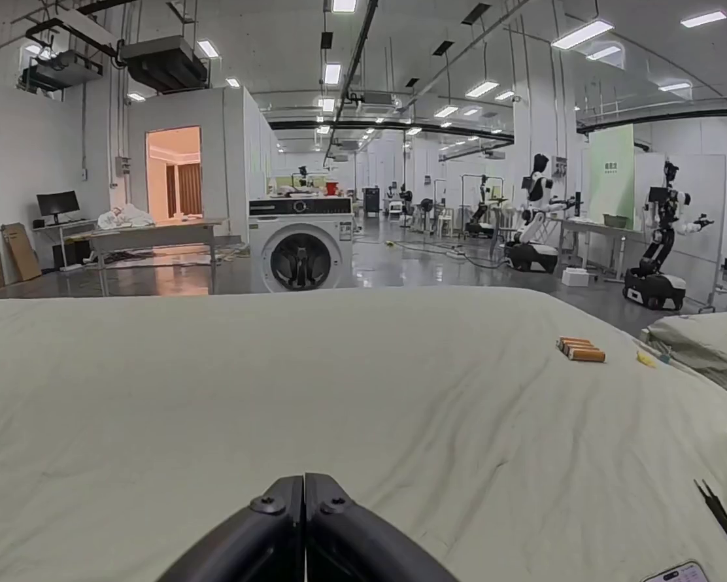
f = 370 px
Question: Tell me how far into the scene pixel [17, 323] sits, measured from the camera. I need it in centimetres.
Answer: About 68.8 centimetres.

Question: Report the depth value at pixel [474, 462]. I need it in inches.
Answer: Roughly 14.0 inches.

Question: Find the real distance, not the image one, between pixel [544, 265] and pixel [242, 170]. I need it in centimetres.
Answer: I get 522.5 centimetres.

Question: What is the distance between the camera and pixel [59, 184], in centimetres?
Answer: The depth is 474.4 centimetres.

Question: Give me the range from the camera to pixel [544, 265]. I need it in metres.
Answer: Looks like 4.513 metres.

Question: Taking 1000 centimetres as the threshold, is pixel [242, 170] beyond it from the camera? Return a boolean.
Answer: false

